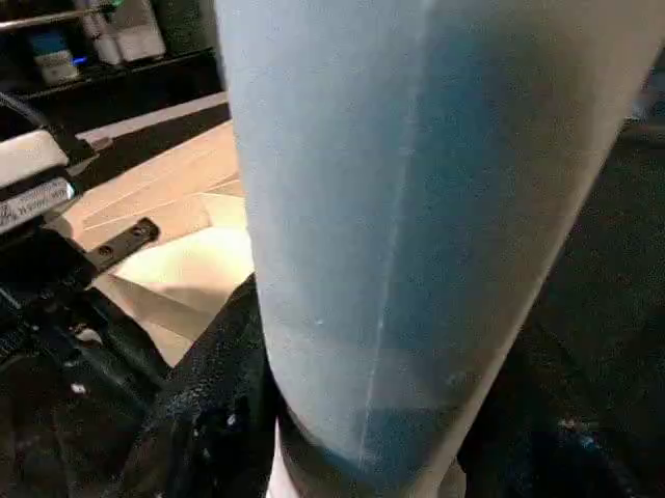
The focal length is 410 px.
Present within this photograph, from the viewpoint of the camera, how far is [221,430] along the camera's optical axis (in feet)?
0.207

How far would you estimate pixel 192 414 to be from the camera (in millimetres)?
61

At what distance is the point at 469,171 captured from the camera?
0.136 feet

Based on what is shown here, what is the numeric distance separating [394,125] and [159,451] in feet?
0.180

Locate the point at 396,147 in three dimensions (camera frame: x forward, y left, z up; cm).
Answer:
(4.1, -0.6, 1.0)

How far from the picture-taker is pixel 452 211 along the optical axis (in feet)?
0.145

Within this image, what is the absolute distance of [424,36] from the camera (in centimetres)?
3.5

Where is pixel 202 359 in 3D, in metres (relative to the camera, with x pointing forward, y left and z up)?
(0.071, 0.023, -0.020)

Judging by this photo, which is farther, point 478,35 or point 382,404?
point 382,404

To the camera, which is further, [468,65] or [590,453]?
[590,453]

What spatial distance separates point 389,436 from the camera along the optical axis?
0.068 metres

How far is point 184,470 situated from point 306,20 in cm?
5.9

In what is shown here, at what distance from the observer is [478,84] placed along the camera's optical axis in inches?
1.45

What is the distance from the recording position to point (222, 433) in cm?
6.3

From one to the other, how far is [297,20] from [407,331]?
0.039 metres
